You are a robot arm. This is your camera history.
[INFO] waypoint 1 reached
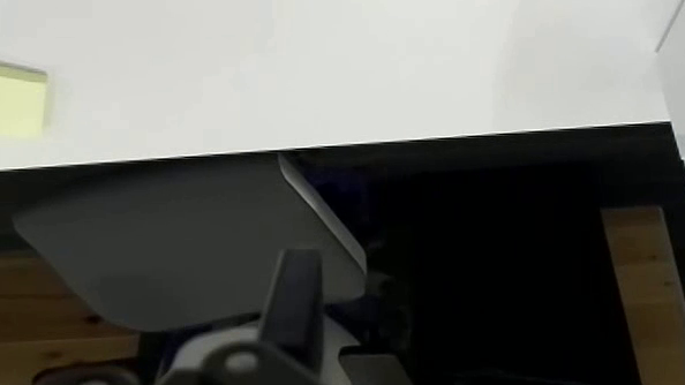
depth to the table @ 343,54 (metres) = 0.66
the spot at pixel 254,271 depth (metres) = 1.53
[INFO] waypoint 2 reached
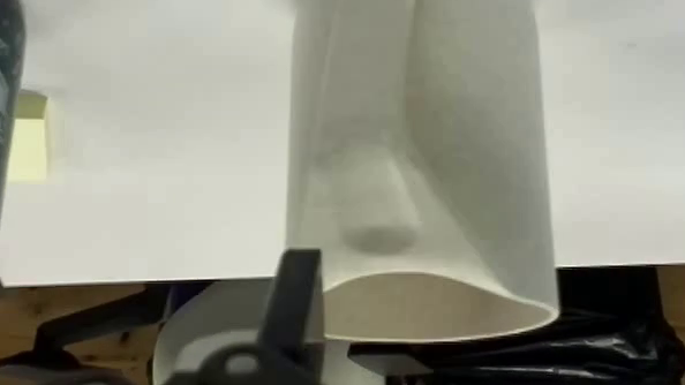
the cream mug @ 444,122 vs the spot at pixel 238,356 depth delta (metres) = 0.09
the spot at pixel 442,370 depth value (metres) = 1.70
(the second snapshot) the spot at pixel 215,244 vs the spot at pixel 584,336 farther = spot at pixel 584,336
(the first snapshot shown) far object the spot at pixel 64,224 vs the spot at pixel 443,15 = spot at pixel 64,224
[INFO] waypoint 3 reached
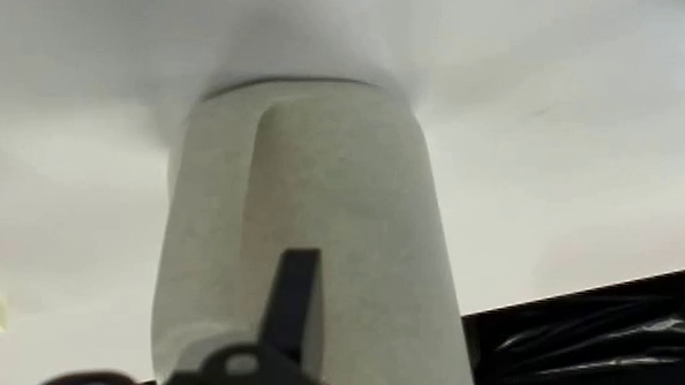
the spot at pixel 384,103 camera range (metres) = 0.24
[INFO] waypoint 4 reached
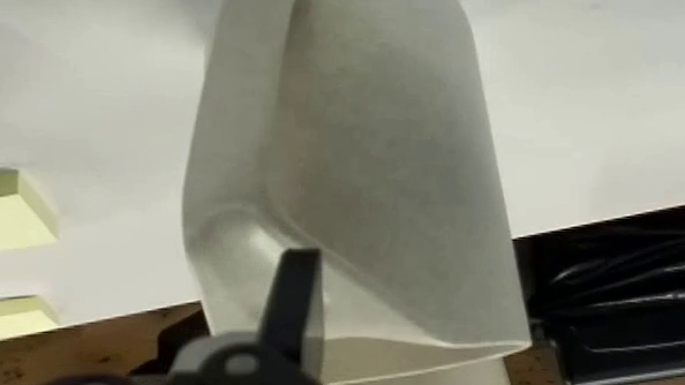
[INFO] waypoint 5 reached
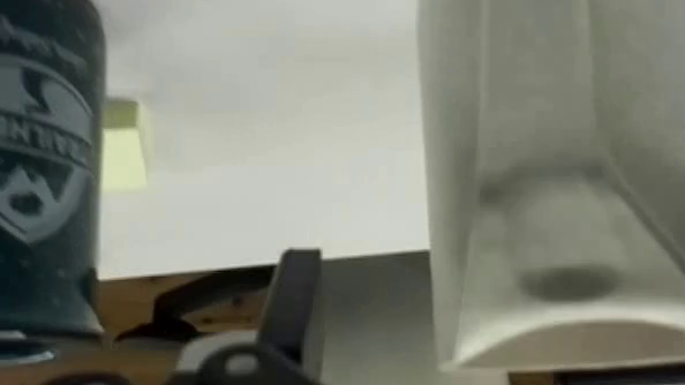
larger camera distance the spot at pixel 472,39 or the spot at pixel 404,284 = spot at pixel 404,284
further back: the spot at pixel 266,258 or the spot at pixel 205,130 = spot at pixel 266,258
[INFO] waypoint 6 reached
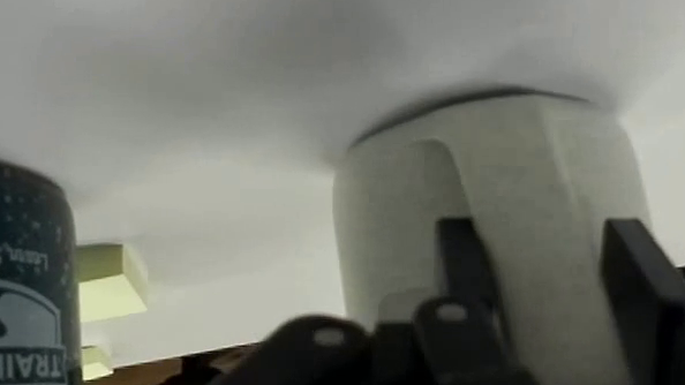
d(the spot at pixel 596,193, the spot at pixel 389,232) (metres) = 0.05
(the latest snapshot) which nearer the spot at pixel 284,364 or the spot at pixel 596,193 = spot at pixel 284,364
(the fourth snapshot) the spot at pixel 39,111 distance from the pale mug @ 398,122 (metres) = 0.15
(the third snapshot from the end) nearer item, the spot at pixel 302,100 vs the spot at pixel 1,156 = spot at pixel 302,100
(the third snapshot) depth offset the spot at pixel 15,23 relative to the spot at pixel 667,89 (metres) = -0.09
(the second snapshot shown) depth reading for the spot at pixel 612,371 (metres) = 1.63
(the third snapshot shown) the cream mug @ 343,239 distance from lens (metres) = 0.21
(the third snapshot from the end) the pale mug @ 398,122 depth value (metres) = 0.20
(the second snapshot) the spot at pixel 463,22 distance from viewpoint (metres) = 0.22
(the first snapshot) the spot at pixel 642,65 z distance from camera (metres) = 0.66
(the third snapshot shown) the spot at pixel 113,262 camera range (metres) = 0.37
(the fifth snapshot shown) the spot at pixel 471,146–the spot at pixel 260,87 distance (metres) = 0.14
